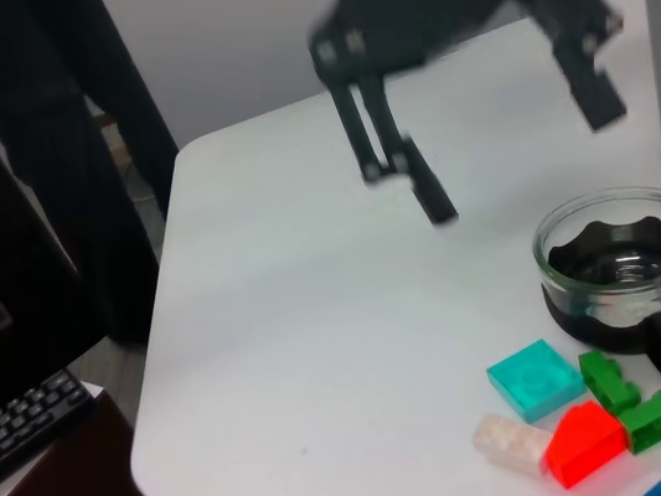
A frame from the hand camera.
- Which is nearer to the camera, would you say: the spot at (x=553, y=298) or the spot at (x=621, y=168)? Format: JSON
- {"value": "spot at (x=553, y=298)"}
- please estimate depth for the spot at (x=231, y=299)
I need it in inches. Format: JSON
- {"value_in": 19.1}
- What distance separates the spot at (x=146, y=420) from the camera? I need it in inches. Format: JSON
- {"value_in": 16.6}
